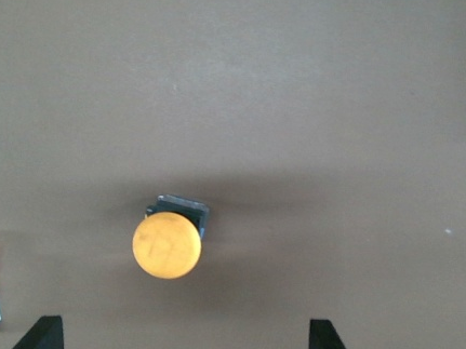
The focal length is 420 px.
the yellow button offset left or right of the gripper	left 0.7 in
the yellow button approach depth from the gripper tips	3.0 in
